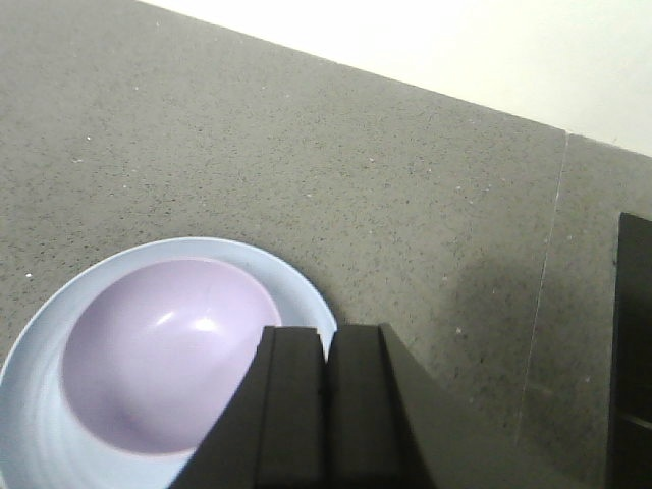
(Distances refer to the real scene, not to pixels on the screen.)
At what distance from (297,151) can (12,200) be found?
0.863 ft

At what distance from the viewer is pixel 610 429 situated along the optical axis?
1.180ft

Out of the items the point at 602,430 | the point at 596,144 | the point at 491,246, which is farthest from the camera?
the point at 596,144

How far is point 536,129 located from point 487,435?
0.55 m

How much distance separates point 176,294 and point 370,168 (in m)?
0.24

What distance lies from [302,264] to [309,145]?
0.15 m

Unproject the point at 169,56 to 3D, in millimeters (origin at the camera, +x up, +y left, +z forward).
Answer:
(204, 187, 603)

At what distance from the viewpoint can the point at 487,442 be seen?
7.2 centimetres

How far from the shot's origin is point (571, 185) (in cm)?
51.4

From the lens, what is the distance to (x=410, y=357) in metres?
0.10

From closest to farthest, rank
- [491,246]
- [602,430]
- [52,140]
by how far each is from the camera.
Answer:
[602,430], [491,246], [52,140]

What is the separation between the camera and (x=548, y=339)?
403mm

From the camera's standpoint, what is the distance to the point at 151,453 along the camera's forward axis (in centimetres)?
27.8

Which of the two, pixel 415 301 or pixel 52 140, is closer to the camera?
pixel 415 301

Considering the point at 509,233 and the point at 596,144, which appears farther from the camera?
the point at 596,144

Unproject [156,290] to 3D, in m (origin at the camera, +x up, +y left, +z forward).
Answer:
(-0.044, 0.120, 0.356)

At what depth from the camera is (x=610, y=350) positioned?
1.318ft

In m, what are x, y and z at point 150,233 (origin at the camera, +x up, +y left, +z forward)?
(-0.005, 0.153, 0.437)

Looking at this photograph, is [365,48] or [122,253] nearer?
[122,253]

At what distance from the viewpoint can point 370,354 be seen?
0.10 m

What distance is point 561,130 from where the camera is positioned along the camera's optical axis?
568 millimetres

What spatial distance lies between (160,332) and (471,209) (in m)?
0.30

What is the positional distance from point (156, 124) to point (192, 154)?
59mm
